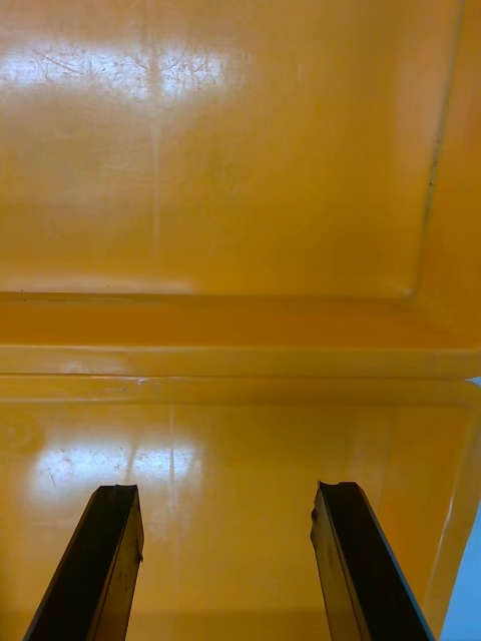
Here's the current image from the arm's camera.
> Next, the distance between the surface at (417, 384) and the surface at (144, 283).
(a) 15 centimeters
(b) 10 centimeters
a
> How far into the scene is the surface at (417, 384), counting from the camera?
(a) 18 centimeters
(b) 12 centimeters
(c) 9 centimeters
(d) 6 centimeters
a
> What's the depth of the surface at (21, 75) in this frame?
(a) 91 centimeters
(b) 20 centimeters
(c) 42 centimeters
b
